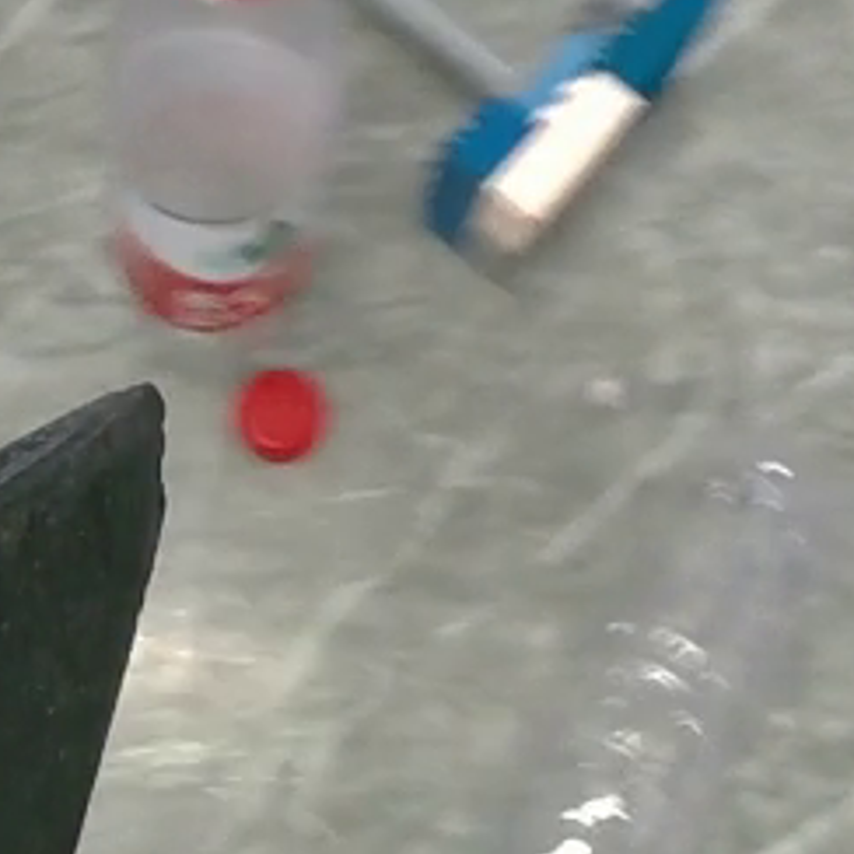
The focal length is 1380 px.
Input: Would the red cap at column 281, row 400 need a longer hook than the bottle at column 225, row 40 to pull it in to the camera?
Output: yes
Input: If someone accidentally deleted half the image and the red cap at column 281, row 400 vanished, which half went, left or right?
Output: left
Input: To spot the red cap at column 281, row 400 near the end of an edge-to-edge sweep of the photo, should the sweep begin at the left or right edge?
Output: right
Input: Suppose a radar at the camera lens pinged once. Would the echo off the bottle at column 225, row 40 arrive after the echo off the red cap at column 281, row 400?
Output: no
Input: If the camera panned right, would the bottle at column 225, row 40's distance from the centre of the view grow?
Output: yes
